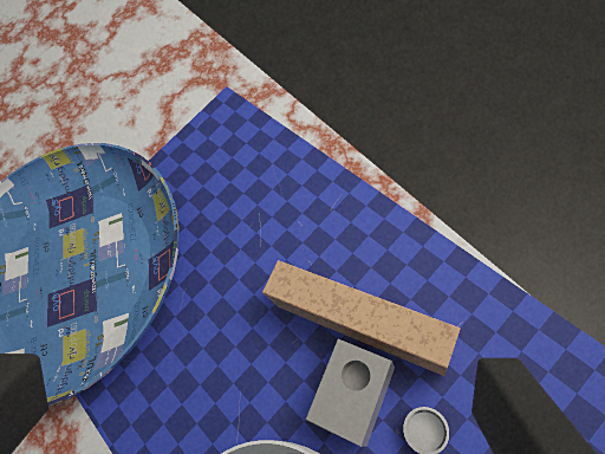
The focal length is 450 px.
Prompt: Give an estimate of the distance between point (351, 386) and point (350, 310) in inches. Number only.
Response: 2.2

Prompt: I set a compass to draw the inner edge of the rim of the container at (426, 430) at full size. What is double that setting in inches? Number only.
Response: 1.1

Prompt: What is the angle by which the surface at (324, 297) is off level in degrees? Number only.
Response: 0

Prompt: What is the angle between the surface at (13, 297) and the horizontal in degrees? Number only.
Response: 0

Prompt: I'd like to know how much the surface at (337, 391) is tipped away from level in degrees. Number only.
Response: 0

